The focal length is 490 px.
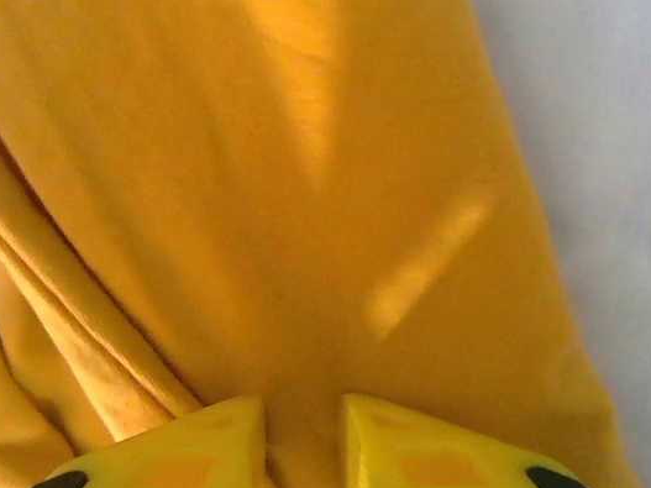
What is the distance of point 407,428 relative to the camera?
0.248 feet

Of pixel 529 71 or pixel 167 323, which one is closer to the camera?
pixel 529 71

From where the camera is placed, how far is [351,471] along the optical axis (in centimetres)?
8.4

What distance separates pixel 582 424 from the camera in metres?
0.08

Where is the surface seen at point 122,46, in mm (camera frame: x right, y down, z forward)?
(-35, -34, 81)

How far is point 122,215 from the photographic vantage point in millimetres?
88

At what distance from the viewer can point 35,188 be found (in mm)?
88

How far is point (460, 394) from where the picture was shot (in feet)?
0.27

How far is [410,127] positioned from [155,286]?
0.177ft

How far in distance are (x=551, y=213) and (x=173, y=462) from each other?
0.07 m

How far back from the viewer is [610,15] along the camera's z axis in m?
0.06

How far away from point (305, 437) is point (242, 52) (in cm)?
7.0

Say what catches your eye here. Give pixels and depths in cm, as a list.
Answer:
- tee (277, 161): 8.1 cm

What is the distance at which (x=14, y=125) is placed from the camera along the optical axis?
8.6cm

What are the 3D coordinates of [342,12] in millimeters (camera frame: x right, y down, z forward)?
(2, -33, 69)
